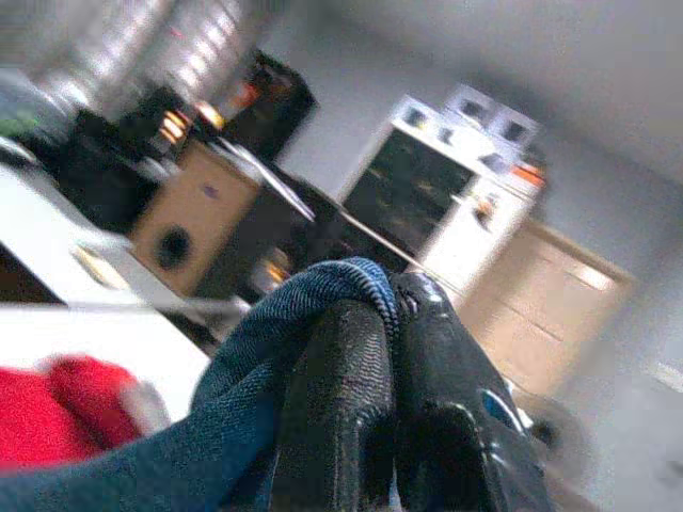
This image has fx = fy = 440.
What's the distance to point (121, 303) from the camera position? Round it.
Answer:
32in.
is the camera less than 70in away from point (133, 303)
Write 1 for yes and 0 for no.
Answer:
1
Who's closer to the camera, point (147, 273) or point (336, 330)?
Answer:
Point (336, 330).
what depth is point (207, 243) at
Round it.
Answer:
39in.
